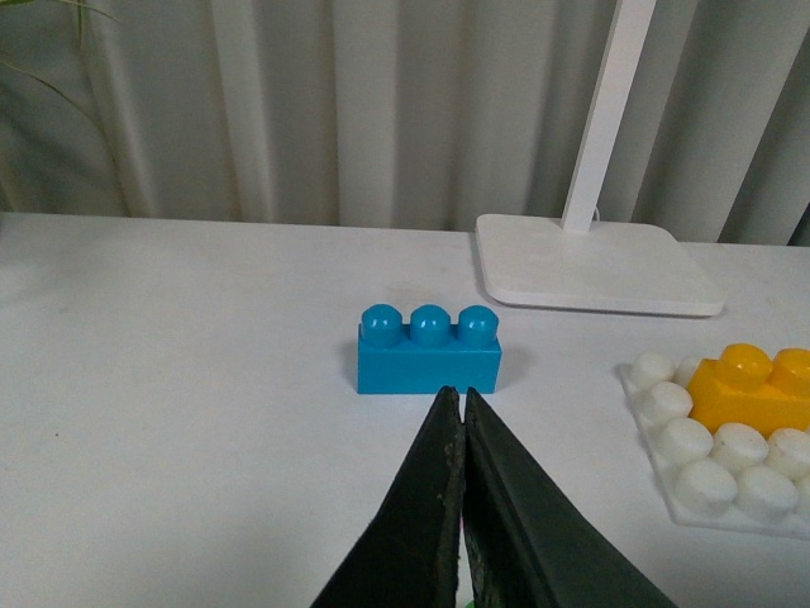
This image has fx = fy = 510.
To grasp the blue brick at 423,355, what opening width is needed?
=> roughly 2.5in
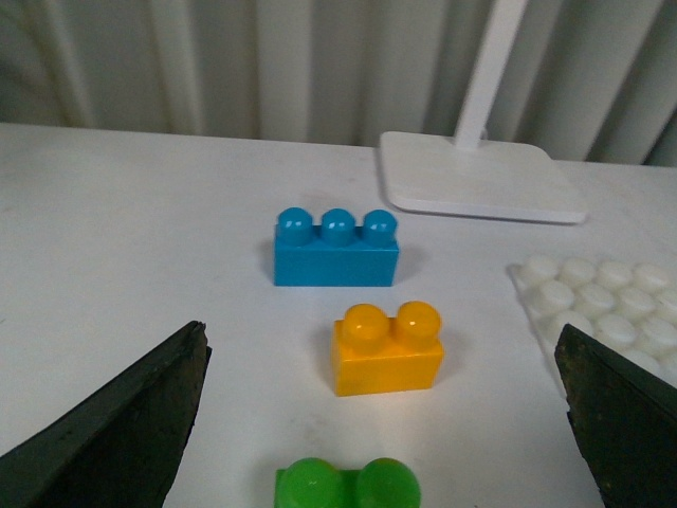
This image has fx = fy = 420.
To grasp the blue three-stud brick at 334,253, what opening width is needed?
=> roughly 2.5in
